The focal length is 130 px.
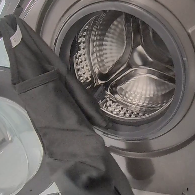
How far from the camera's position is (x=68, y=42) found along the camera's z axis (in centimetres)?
32.5

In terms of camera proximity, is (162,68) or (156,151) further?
(162,68)

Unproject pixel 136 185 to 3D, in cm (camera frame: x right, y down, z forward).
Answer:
(15.0, 34.5, 41.8)

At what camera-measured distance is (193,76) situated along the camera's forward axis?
0.186m

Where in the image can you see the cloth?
(87, 161)

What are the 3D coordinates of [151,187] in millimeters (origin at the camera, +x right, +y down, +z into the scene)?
(197, 330, 377)

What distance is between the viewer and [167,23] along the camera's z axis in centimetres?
17.7

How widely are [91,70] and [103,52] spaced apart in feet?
0.350

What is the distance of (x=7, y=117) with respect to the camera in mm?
334

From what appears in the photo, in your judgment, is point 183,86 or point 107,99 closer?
point 183,86

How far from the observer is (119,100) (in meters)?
0.636

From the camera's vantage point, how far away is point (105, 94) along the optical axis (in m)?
0.652

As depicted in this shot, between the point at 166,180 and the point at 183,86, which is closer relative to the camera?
the point at 183,86

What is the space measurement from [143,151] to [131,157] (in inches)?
2.08

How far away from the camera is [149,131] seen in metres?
0.278

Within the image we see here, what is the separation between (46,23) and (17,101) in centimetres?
21.4

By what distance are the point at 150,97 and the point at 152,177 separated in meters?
0.338

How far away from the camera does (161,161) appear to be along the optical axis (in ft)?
0.964
